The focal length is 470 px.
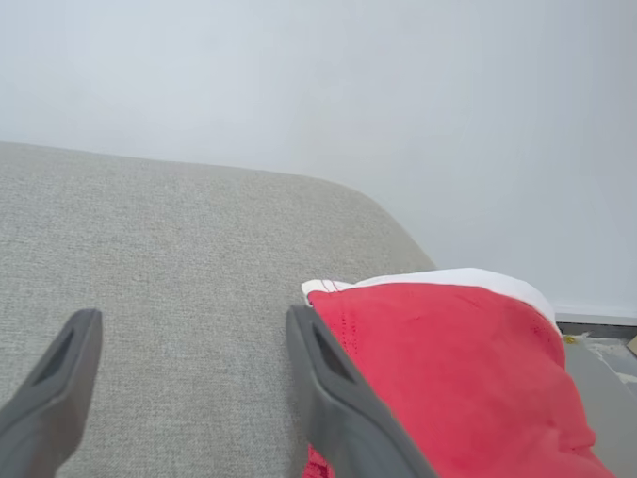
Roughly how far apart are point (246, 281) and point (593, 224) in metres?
0.702

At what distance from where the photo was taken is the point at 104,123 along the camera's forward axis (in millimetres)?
501

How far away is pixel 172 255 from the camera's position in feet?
0.888

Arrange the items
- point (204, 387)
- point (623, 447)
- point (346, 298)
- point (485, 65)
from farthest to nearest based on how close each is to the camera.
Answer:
point (623, 447), point (485, 65), point (346, 298), point (204, 387)

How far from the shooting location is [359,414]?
3.12 inches

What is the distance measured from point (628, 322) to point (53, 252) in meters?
1.039

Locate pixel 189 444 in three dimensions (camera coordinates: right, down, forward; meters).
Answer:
(-0.052, 0.084, 0.175)

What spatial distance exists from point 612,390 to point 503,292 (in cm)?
81.6

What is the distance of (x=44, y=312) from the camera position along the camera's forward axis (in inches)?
7.79

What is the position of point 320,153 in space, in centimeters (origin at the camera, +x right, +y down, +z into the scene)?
(0.0, -10.5, 60.5)

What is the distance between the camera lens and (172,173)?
1.225 ft

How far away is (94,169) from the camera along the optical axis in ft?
1.121

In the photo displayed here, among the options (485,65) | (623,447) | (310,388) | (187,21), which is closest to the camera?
(310,388)

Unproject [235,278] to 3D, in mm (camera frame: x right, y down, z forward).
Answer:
(-49, 23, 272)

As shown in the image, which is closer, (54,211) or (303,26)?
(54,211)

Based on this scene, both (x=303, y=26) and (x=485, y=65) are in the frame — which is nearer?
(x=303, y=26)

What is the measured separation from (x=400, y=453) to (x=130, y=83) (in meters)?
0.513

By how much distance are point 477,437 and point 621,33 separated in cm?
61.0

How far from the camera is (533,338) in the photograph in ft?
0.851

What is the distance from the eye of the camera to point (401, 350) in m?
0.206

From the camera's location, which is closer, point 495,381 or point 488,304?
point 495,381

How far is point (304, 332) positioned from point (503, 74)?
60.1cm

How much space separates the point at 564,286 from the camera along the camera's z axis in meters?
0.875
